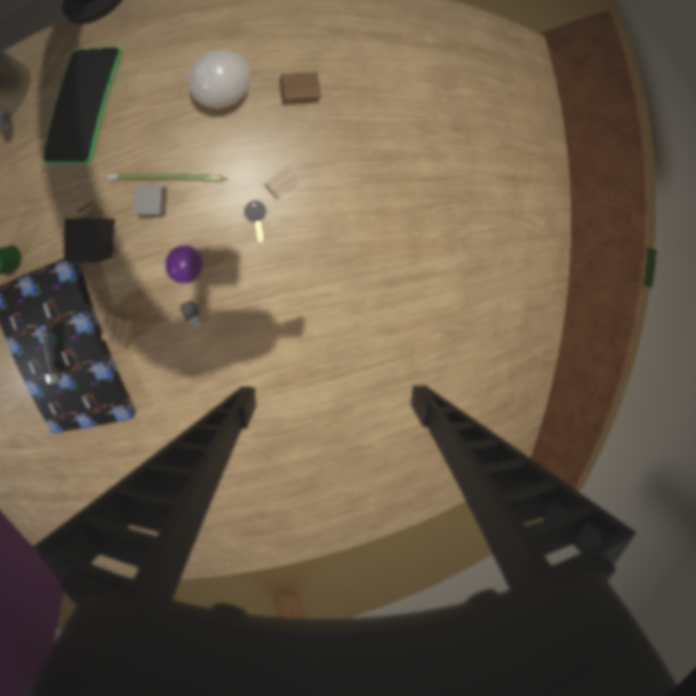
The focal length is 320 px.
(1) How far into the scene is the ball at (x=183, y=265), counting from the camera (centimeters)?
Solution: Estimated at 28.5 centimeters.
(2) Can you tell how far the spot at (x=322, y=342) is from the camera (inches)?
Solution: I'd estimate 16.5 inches.
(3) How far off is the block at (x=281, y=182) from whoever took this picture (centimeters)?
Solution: The block at (x=281, y=182) sits about 30.9 centimeters away.
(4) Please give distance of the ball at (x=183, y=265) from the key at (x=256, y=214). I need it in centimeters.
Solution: I'd say 10.1 centimeters.
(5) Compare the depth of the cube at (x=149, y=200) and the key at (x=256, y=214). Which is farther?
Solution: The key sits farther back.
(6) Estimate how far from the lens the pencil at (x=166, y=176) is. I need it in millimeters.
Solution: It's about 270 millimeters away.
